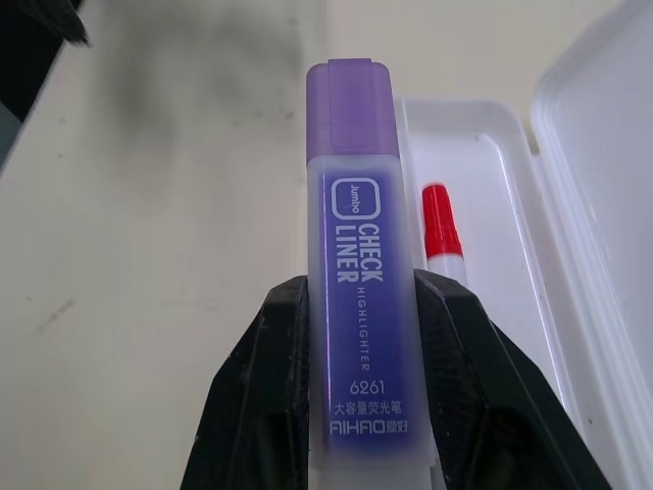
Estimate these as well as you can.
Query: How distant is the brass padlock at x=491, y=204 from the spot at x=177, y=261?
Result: not found
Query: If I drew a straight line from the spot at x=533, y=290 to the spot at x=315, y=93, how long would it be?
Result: roughly 4.4 inches
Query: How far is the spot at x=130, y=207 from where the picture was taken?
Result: roughly 6.5 inches
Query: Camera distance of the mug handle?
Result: not found
